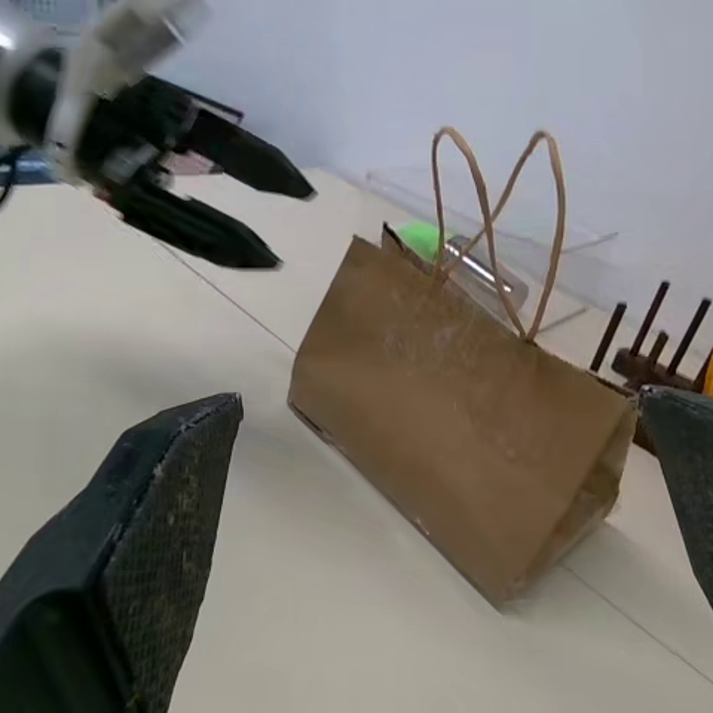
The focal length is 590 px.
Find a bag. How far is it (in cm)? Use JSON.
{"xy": [465, 401], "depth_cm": 30.5}
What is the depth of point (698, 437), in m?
0.084
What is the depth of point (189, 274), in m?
0.526
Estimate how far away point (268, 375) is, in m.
0.418
